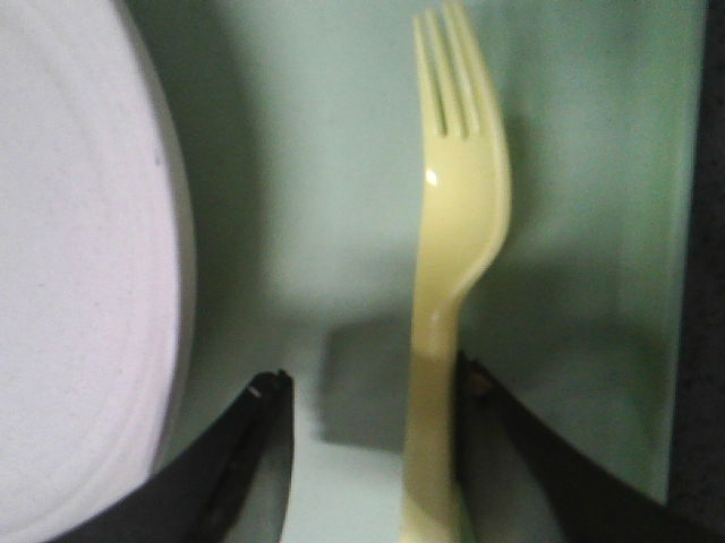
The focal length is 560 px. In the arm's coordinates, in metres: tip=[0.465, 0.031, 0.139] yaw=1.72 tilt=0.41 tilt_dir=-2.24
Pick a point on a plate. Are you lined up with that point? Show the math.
Plate: at (96, 270)
Spot straight below the gripper: (391, 389)
Offset right in the picture ~ -0.079 m
Offset up in the picture ~ 0.029 m
Picture right, in the arm's axes = (cos(yaw), sin(yaw)) = (cos(1.72), sin(1.72)) = (-0.149, 0.989)
Picture up, in the arm's axes = (-sin(yaw), cos(yaw)) = (-0.989, -0.149)
Move = offset right * picture right + offset up * picture up = -0.079 * (-0.149, 0.989) + 0.029 * (-0.989, -0.149) = (-0.017, -0.082) m
New position = tip + move = (0.465, 0.031) + (-0.017, -0.082) = (0.448, -0.051) m
Length of the move = sqrt((-0.017)**2 + (-0.082)**2) = 0.084 m
Lined up (within 0.02 m)? 0.084 >= 0.02, so no
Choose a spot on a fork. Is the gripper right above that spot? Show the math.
Fork: at (467, 180)
Spot straight below the gripper: (391, 389)
Offset right in the picture ~ 0.018 m
Offset up in the picture ~ 0.048 m
Picture right, in the arm's axes = (cos(yaw), sin(yaw)) = (cos(1.72), sin(1.72)) = (-0.149, 0.989)
Picture up, in the arm's axes = (-sin(yaw), cos(yaw)) = (-0.989, -0.149)
Move = offset right * picture right + offset up * picture up = 0.018 * (-0.149, 0.989) + 0.048 * (-0.989, -0.149) = (-0.050, 0.011) m
New position = tip + move = (0.465, 0.031) + (-0.050, 0.011) = (0.415, 0.042) m
Length of the move = sqrt((-0.050)**2 + 0.011**2) = 0.051 m
Lined up (within 0.02 m)? 0.051 >= 0.02, so no
